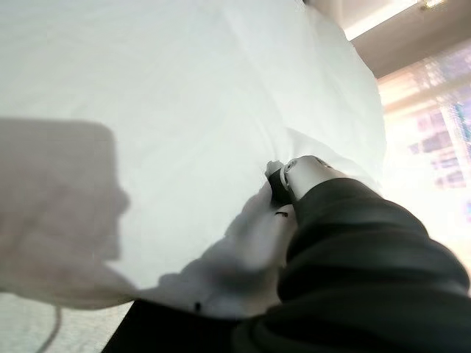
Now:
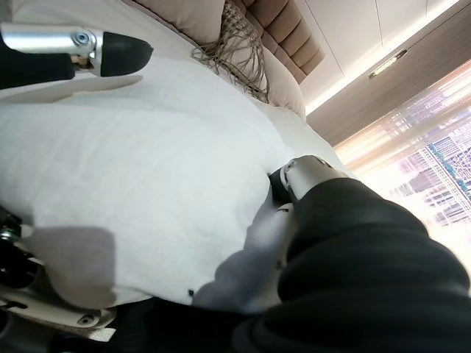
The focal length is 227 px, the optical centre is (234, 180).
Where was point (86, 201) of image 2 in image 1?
out of view
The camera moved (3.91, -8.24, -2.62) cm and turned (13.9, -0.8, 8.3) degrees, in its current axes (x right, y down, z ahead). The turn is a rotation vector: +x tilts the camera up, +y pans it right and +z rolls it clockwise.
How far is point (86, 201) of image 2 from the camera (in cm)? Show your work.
Same point in image 1: out of view, so can't triangulate
Depth by eye ≈ 7.9 cm
